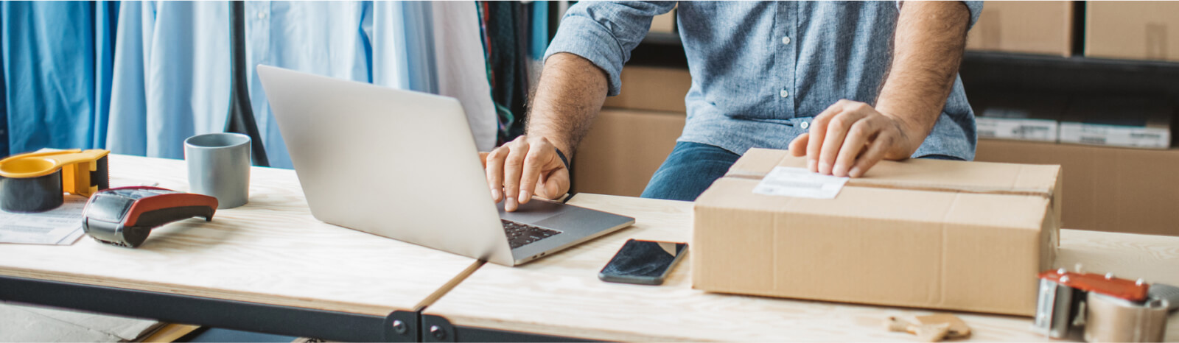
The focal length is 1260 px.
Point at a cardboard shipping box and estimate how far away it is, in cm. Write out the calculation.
Position in the image: (883, 233)
Endpoints: (693, 237), (1057, 233)
Size in pixels = sqrt((1057 - 693)^2 + (237 - 233)^2) = 364 px
Actual size: about 37.0 cm
Distance = focal length * actual size / size in pixels = 1260 * 37.0 / 364 = 128.1 cm
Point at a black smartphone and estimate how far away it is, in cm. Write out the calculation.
Position in the image: (642, 262)
Endpoints: (598, 274), (687, 250)
Size in pixels = sqrt((687 - 598)^2 + (274 - 250)^2) = 92 px
Actual size: about 10.3 cm
Distance = focal length * actual size / size in pixels = 1260 * 10.3 / 92 = 141.1 cm
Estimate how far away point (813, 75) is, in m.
2.250
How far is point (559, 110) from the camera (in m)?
2.101
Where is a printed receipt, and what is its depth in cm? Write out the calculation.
Position in the image: (799, 184)
Endpoints: (757, 184), (846, 183)
Size in pixels = sqrt((846 - 757)^2 + (184 - 183)^2) = 89 px
Actual size: about 9.7 cm
Distance = focal length * actual size / size in pixels = 1260 * 9.7 / 89 = 137.3 cm
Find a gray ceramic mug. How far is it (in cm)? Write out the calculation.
Position in the image: (219, 168)
Endpoints: (203, 135), (239, 205)
Size in pixels = sqrt((239 - 203)^2 + (205 - 135)^2) = 79 px
Actual size: about 10.4 cm
Distance = focal length * actual size / size in pixels = 1260 * 10.4 / 79 = 165.9 cm
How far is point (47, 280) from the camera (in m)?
1.404
